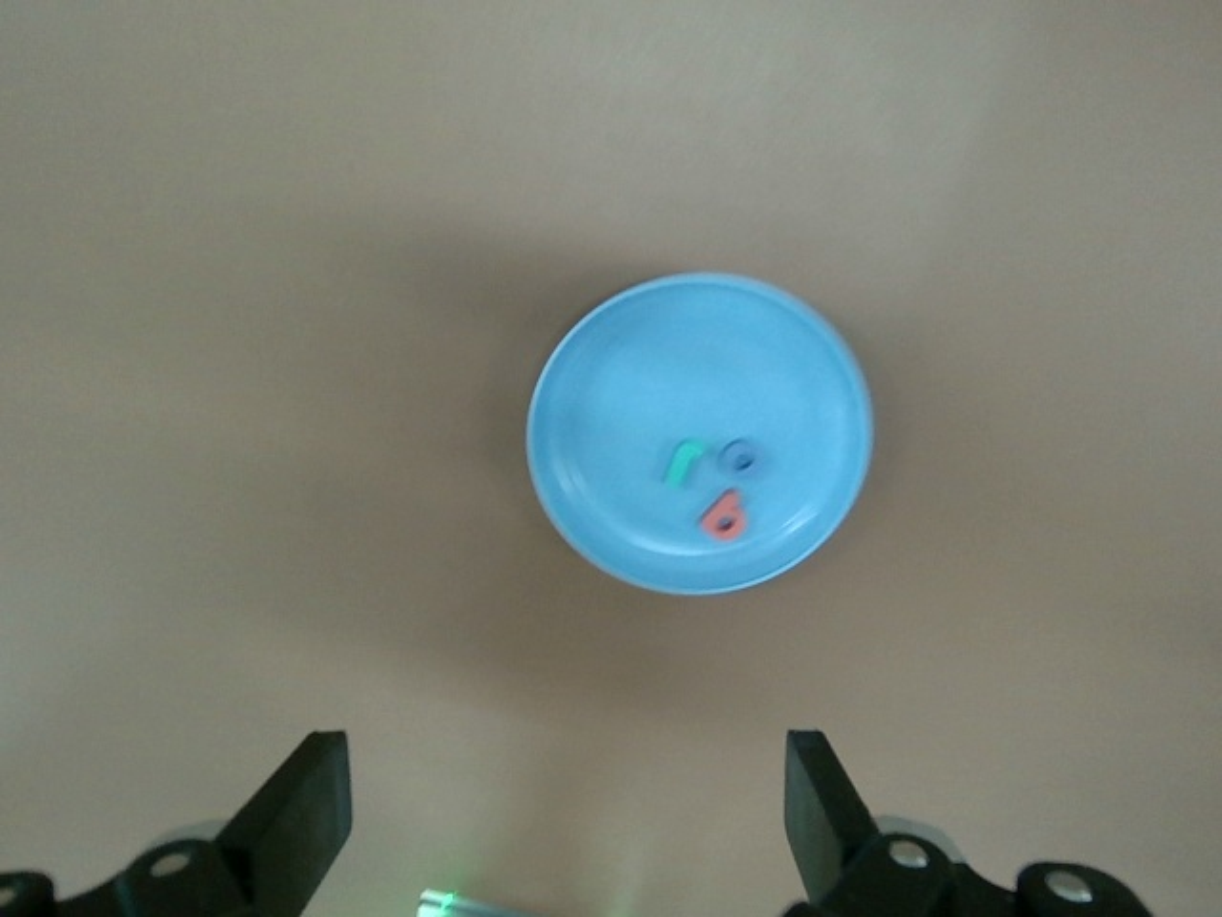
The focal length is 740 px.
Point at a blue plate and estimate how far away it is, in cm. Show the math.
Location: (697, 428)
Endpoints: (527, 433), (871, 433)
Size in pixels = 871 − 527 = 344 px
True size ≈ 19.8 cm
Depth = focal length × true size ÷ size in pixels = 740 × 19.8 ÷ 344 = 42.6 cm
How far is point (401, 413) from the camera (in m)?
0.460
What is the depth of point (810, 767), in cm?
13.2
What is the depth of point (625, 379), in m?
0.438
